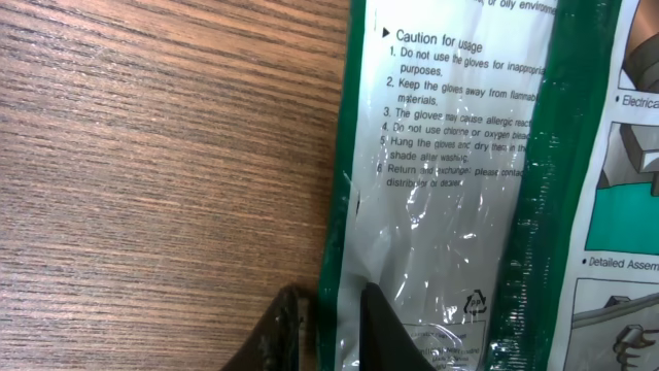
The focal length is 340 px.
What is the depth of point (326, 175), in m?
0.095
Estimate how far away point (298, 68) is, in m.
0.088
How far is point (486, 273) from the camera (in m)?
0.102
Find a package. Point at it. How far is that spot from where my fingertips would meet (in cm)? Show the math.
Where the fingertips would meet: at (327, 304), depth ≈ 9.5 cm
Package: at (445, 63), depth ≈ 8.8 cm
Ahead = object depth - fingertip depth = 8.8 - 9.5 = -0.7 cm
Right of the fingertips ≈ 3.1 cm
Down from the fingertips ≈ -6.6 cm
Straight-line distance = sqrt(ahead^2 + right^2 + down^2) = sqrt((-0.7)^2 + 3.1^2 + (-6.6)^2) = 7.3 cm
